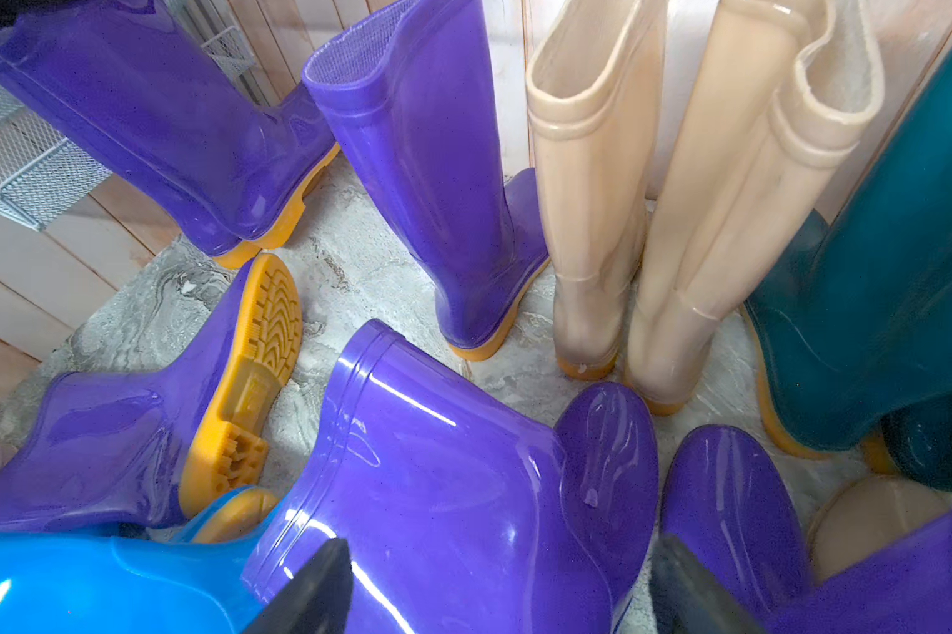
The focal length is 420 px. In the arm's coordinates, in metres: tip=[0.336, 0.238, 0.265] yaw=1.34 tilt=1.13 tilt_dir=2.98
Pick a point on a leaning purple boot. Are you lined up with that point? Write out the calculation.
Leaning purple boot: pixel (448, 470)
Spot straight below the gripper: (548, 616)
Error right in the picture ≈ -0.042 m
Error up in the picture ≈ 0.053 m
Picture right, in the arm's axes = (cos(yaw), sin(yaw)) = (cos(1.34), sin(1.34)) = (0.229, 0.973)
Picture up, in the arm's axes = (-sin(yaw), cos(yaw)) = (-0.973, 0.229)
Move = error right * picture right + error up * picture up = -0.042 * (0.229, 0.973) + 0.053 * (-0.973, 0.229) = (-0.061, -0.029) m
Goal = tip + move = (0.336, 0.238) + (-0.061, -0.029) = (0.275, 0.209) m
Length of the move = sqrt((-0.061)^2 + (-0.029)^2) = 0.068 m
Lined up (within 0.02 m)? 0.068 >= 0.02, so no
